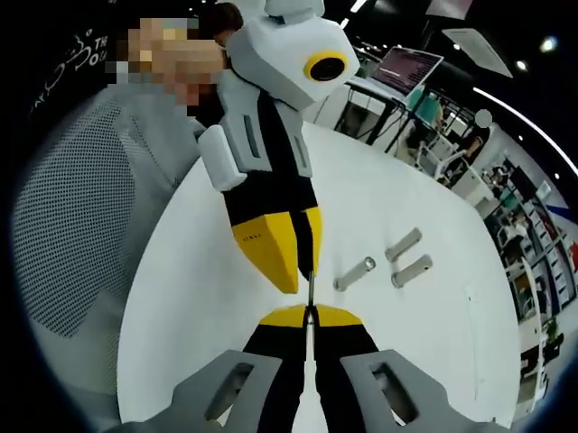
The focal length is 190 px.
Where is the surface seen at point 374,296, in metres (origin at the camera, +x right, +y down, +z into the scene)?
(0.094, 0.098, 0.219)

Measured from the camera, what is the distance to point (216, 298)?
0.16 metres

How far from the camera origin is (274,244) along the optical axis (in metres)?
0.09

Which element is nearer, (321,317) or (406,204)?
(321,317)

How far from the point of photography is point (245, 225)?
9.1 centimetres

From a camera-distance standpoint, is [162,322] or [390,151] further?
[390,151]

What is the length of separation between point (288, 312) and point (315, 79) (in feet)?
0.46

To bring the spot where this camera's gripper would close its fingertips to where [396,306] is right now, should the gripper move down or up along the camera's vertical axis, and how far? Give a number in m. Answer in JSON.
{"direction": "down", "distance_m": 0.056}

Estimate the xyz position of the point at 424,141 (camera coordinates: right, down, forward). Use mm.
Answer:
(1757, -1127, 2155)

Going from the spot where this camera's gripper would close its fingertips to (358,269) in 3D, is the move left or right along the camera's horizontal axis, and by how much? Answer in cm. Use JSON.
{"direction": "right", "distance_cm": 5.2}

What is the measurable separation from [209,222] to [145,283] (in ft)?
0.35

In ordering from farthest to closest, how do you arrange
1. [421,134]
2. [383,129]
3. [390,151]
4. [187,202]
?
[421,134] > [390,151] > [383,129] > [187,202]

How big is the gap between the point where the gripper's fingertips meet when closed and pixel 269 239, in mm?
66

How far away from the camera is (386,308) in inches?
8.34

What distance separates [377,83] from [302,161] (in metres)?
0.72

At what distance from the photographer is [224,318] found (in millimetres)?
151

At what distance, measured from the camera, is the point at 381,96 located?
1.527 feet

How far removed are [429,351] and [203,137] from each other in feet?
1.15

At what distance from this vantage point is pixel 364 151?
1.609ft

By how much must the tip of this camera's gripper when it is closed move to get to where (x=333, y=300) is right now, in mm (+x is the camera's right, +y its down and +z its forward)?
(32, 29, 74)

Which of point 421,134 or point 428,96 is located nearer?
point 428,96

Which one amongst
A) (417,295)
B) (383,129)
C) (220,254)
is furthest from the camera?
(383,129)

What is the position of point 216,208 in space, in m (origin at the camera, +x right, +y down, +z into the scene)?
(-0.107, -0.014, 0.223)

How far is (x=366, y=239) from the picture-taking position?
0.28 metres

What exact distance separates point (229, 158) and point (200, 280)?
14.2cm

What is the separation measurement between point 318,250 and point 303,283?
0.314ft

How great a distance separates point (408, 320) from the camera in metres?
0.21
